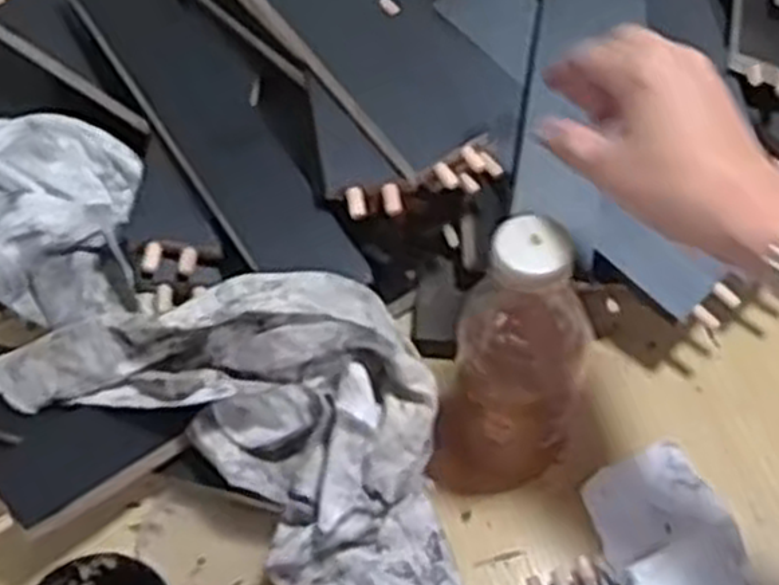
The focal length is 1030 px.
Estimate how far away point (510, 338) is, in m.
0.549
